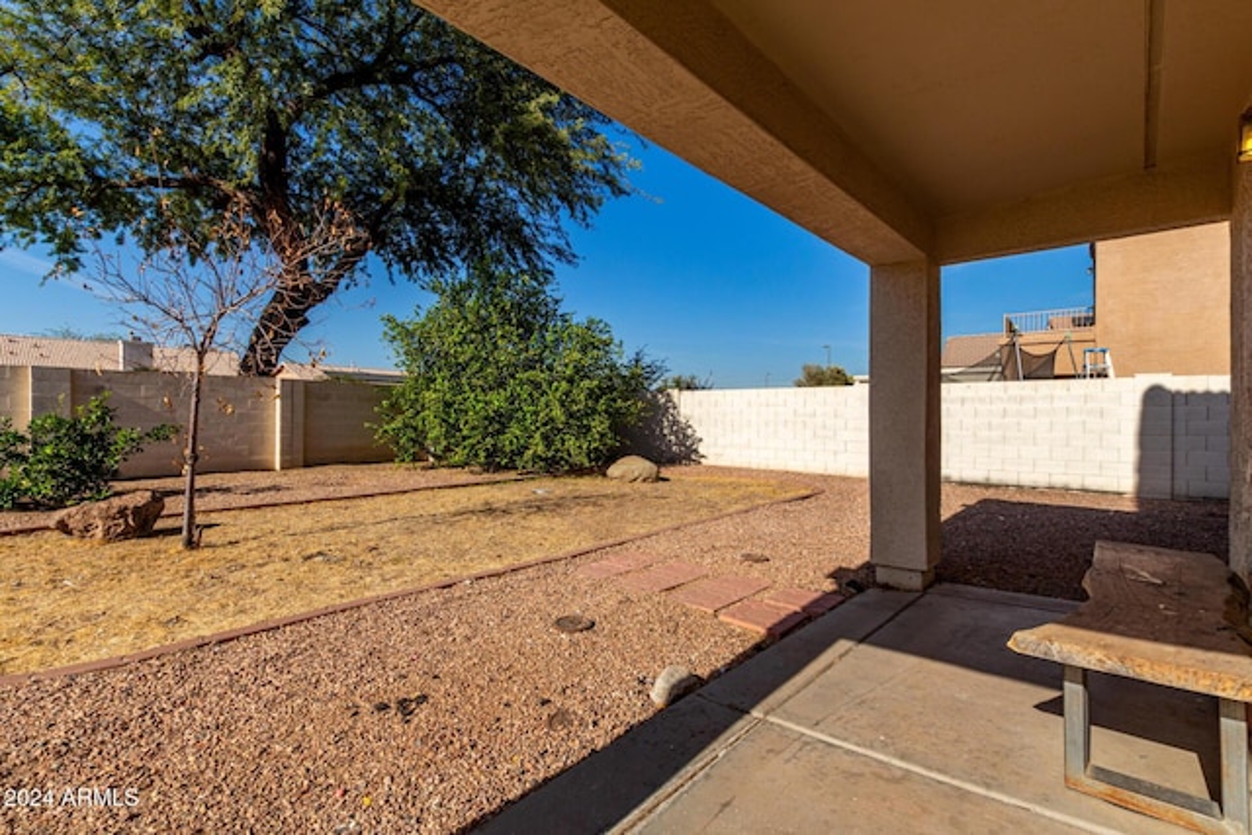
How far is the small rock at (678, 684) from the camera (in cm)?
250.6
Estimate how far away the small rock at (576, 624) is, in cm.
333.1
